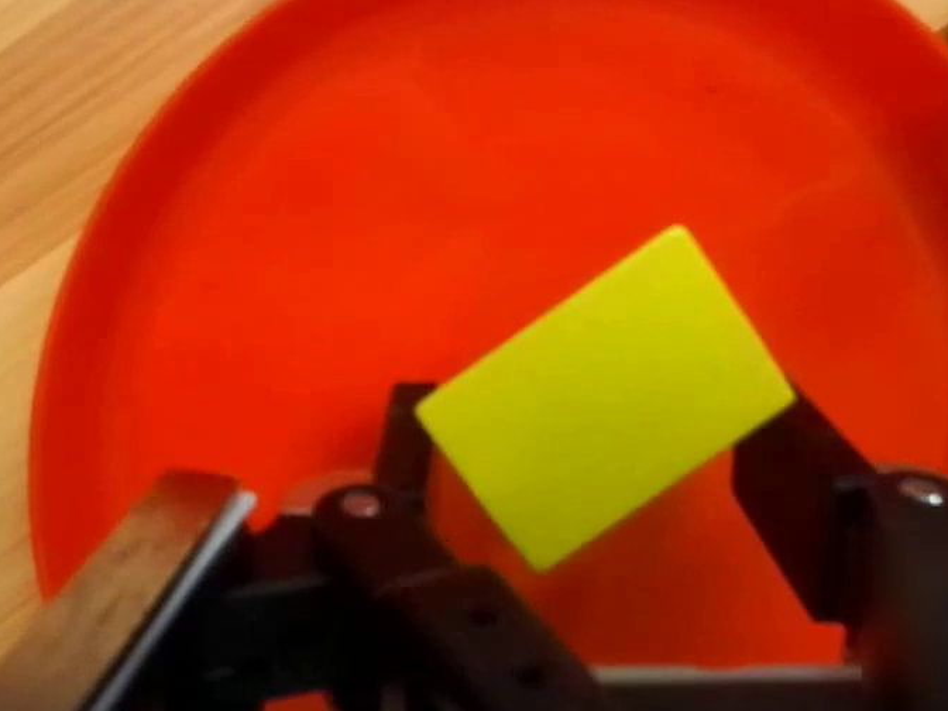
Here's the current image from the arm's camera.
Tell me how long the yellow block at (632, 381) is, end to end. In real life, the yellow block at (632, 381) is about 4.7 centimetres long.
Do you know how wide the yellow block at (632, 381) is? The width of the yellow block at (632, 381) is 3.1 centimetres.
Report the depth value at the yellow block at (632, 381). Seen from the camera, the yellow block at (632, 381) lies at a depth of 15.0 centimetres.
